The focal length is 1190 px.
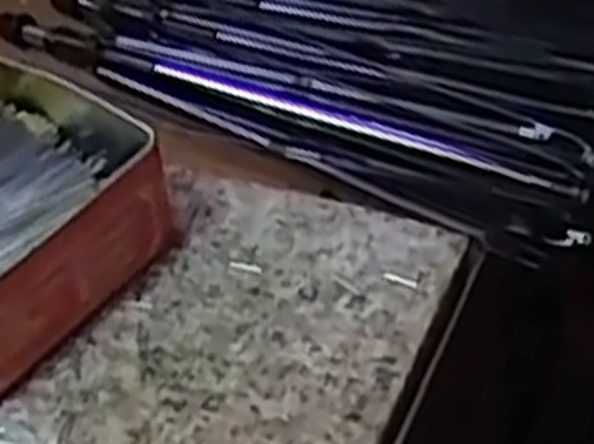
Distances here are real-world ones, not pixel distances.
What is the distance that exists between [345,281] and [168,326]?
0.067 m

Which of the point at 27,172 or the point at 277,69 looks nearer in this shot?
the point at 27,172

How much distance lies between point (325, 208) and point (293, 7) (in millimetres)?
139

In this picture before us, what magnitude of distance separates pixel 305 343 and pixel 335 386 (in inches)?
0.90

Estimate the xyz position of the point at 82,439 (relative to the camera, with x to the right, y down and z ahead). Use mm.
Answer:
(-72, 73, 393)

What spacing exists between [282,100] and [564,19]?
12.4 cm

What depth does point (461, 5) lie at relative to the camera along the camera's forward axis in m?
0.525

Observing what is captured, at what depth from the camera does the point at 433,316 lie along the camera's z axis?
42.2 centimetres

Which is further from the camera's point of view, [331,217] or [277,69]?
[277,69]

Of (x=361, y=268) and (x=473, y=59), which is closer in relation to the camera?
(x=361, y=268)

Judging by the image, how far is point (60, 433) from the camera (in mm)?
395

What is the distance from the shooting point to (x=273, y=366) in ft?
1.347

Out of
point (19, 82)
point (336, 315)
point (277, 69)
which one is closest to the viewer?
point (336, 315)

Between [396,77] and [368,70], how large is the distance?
0.052 feet

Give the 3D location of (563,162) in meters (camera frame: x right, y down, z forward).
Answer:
(0.097, -0.022, 0.435)

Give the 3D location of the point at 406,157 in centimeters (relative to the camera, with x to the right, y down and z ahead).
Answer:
(4.3, -2.5, 47.1)

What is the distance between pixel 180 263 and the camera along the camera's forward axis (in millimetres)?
449

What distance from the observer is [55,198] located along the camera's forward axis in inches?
17.39

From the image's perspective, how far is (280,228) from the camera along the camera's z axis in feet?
1.513

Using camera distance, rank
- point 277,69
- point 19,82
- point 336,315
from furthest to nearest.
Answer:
point 277,69 → point 19,82 → point 336,315

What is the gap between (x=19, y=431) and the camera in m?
0.396

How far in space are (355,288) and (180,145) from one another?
14.3cm

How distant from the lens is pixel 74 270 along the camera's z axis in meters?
0.418
